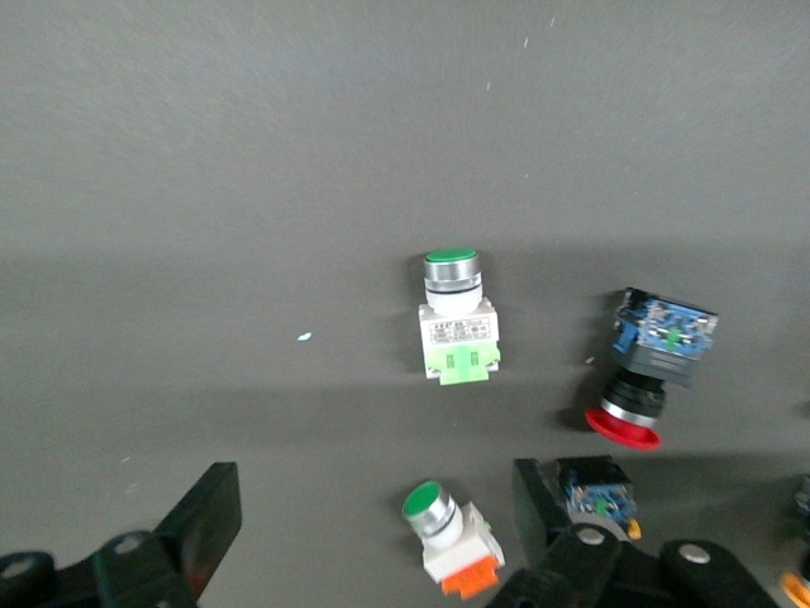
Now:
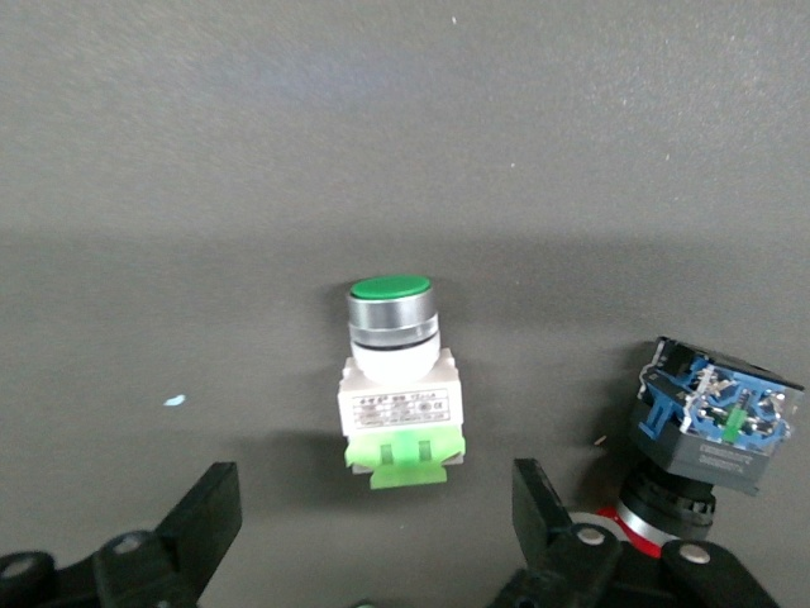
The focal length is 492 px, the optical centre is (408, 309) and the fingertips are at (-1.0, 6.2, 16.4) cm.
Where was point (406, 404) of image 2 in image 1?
[463, 328]
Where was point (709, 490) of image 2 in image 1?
[659, 385]
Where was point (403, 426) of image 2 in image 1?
[461, 342]
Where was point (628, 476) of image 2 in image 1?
[608, 381]
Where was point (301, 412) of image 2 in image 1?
[388, 342]
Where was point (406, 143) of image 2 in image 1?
[456, 161]
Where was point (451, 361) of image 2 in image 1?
[488, 304]
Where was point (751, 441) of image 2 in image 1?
[684, 350]
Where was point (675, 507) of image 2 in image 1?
[637, 395]
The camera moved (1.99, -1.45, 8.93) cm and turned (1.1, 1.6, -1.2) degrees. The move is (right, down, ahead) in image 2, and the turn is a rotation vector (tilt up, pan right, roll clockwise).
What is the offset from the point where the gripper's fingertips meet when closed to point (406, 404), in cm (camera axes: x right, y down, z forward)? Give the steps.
Match in image 1: (463, 328)
Lens distortion: small
With the camera's turn undone = (463, 328) rotated by (-1.1, -1.6, 1.2) degrees = (449, 338)
Parallax in y = 338 − 404 = -66 px
Pixels from centre = 338 − 309 = 29 px
Depth = (focal length × move down − pixels from centre × move ahead) / parallax = (492 × (-1.45) − 29 × 8.93) / (-66) = (-713.4 − 258.97) / (-66) = -972.37 / (-66) = 14.7 cm
Right of the camera = (x − centre x) × depth / focal length = (406 − 408) × 14.7 / 492 = -0.1 cm
Down from the camera = (y − centre y) × depth / focal length = (404 − 309) × 14.7 / 492 = 2.8 cm
Offset = (right, down, depth) − fingertips = (-0.1, 2.8, 14.7) − (-1.0, 6.2, 16.4) = (0.9, -3.4, -1.7) cm
Between the fingers? no
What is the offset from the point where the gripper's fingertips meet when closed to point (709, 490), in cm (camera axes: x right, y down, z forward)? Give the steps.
Match in image 1: (659, 385)
Lens distortion: small
With the camera's turn undone = (659, 385) rotated by (-1.1, -1.6, 1.2) degrees = (641, 399)
Parallax in y = 399 − 490 = -91 px
Pixels from centre = 399 − 309 = 90 px
Depth = (focal length × move down − pixels from centre × move ahead) / parallax = (492 × (-1.45) − 90 × 8.93) / (-91) = (-713.4 − 803.7) / (-91) = -1517.1 / (-91) = 16.7 cm
Right of the camera = (x − centre x) × depth / focal length = (709 − 408) × 16.7 / 492 = 10.2 cm
Down from the camera = (y − centre y) × depth / focal length = (490 − 309) × 16.7 / 492 = 6.1 cm
Offset = (right, down, depth) − fingertips = (10.2, 6.1, 16.7) − (-1.0, 6.2, 16.4) = (11.2, -0.1, 0.3) cm
Between the fingers? no
